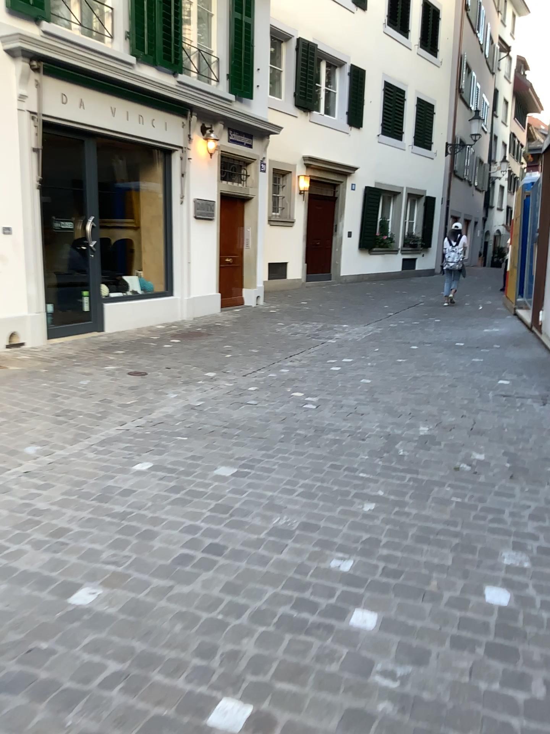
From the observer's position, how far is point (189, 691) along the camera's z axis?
5.78ft

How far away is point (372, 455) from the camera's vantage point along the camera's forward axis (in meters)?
3.66

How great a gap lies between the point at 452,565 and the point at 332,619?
60 cm

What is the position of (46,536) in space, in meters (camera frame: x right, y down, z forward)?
(-1.00, 0.78, 2.68)

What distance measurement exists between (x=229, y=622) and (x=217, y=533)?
633 mm

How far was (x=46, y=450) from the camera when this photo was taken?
3.71 m

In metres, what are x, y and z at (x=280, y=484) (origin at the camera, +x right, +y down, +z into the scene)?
(0.04, 0.66, 3.23)

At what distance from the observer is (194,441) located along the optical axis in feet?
12.8

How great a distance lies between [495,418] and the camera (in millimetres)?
4391

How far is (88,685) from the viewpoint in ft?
5.84

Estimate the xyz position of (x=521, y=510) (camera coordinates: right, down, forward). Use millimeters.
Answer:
(1175, 718, 2893)

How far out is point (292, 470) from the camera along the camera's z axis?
11.3ft

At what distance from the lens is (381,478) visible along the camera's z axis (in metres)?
3.31

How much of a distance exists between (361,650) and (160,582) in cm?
81

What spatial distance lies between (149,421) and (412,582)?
8.18 feet

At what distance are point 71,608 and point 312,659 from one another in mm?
876

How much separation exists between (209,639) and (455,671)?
77 centimetres

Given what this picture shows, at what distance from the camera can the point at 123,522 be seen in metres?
2.81
